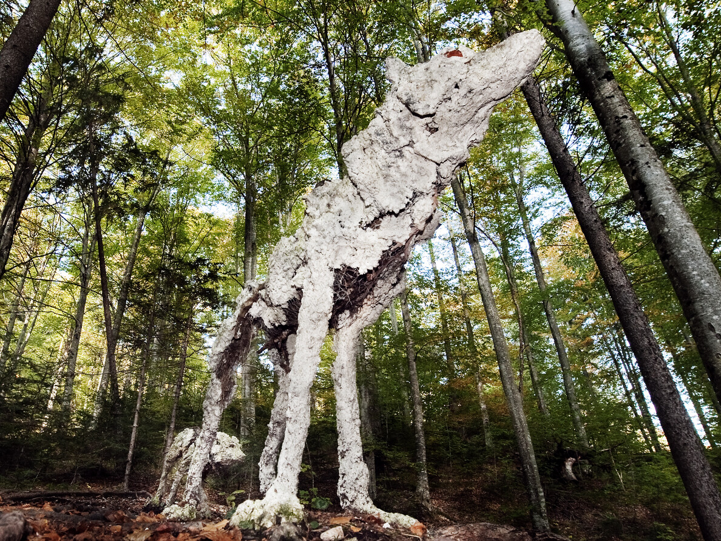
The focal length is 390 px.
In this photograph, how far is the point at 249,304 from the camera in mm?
5108

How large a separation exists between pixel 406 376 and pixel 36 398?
9.98m

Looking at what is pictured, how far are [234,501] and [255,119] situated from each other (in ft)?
35.3

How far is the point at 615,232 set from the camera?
10.9 metres

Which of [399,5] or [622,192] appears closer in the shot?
[399,5]

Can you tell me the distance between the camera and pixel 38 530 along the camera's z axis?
214cm

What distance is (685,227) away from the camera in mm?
4701

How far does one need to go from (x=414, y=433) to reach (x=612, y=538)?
5831 millimetres

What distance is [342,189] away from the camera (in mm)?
4619

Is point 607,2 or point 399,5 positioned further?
point 399,5

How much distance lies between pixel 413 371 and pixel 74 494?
7.47 metres

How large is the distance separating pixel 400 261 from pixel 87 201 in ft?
33.2

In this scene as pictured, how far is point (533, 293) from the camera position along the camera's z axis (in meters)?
14.3

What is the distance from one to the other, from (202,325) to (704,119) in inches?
473

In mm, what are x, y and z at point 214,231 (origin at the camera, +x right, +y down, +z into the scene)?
(-6655, -1724, 16375)

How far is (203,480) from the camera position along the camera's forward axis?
453 cm

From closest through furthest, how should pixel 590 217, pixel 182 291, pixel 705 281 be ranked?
pixel 705 281, pixel 590 217, pixel 182 291

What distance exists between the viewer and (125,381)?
12.0m

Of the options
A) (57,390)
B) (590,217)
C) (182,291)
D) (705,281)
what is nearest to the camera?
(705,281)

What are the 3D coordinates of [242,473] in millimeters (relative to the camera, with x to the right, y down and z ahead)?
(-2847, 4706, 8684)

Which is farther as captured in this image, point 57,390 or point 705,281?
point 57,390

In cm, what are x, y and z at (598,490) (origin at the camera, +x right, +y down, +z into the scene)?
(549, 526, 1031)

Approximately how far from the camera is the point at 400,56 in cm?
1012
